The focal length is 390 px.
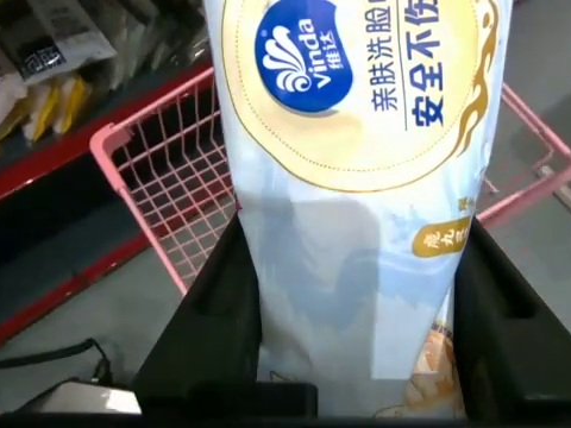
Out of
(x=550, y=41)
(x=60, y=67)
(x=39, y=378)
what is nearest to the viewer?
(x=60, y=67)

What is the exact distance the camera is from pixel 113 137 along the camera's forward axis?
478mm

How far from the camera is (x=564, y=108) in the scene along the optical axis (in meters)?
1.476

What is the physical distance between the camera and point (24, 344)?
106.1cm

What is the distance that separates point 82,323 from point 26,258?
0.219m

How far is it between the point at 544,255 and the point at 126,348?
4.212 ft

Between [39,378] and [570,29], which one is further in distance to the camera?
[570,29]

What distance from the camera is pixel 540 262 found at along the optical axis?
3.876 feet

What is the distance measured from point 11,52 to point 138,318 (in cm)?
69.8

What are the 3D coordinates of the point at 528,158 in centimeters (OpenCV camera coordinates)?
(90.1, -20.5, 136.9)

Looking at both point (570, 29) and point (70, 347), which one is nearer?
point (70, 347)

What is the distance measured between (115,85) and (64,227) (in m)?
0.511

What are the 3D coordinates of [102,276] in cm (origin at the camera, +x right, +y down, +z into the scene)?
(-49.5, 17.2, 110.1)

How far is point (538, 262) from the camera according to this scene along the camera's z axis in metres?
1.181

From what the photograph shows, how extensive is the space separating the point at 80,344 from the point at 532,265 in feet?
4.394

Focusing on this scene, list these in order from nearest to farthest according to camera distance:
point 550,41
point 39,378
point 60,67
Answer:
point 60,67, point 39,378, point 550,41

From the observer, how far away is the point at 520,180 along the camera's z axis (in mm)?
1327

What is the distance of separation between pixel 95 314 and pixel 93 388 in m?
0.306

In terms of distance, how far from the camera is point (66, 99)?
69.6 cm

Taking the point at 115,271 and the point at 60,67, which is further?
the point at 115,271

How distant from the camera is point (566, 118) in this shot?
1.464 meters

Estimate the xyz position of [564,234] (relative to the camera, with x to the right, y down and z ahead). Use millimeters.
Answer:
(924, 70, 1212)

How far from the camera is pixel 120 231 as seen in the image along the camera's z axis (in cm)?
107.9
